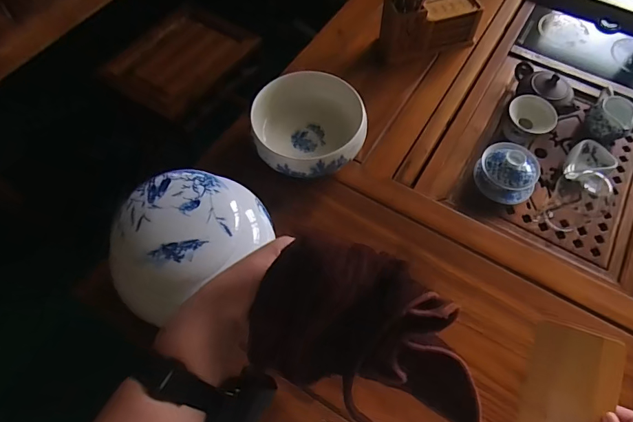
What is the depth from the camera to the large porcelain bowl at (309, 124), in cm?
68.6
